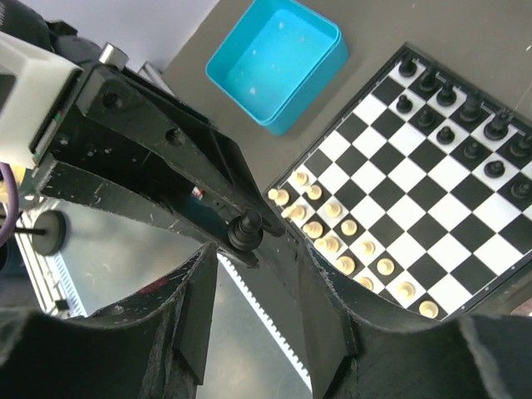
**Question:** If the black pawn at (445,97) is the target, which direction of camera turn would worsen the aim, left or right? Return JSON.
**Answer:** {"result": "left"}

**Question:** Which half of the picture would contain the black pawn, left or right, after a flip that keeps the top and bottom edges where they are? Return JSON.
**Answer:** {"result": "left"}

